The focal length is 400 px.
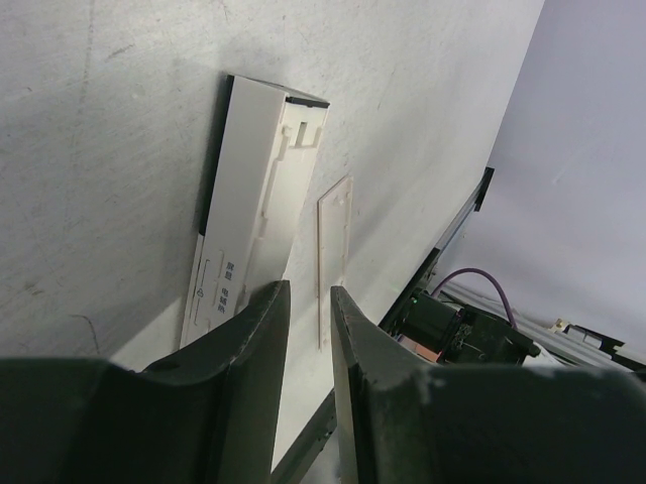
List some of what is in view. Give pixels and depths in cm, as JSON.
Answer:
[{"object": "long white cover strip", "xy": [333, 253], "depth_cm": 24.2}]

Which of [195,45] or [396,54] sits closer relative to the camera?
[195,45]

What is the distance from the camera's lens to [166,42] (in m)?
0.096

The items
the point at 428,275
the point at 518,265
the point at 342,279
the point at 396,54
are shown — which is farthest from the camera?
the point at 518,265

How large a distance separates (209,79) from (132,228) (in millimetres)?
47

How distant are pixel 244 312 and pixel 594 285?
763mm

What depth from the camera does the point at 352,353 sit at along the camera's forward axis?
3.22 inches

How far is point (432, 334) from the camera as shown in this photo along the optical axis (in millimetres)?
480

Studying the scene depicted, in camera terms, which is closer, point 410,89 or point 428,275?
point 410,89

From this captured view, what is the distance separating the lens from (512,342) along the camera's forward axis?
43.8 cm

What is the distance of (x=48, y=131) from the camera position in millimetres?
83

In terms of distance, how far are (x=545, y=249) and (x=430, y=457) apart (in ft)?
2.539

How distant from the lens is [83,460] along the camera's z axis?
32 mm

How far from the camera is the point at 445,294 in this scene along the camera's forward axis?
2.543 feet

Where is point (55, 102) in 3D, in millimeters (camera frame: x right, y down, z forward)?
(-55, -30, 81)

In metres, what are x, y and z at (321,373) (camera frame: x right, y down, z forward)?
(0.000, 0.110, 0.343)

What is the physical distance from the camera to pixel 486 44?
33.1 centimetres
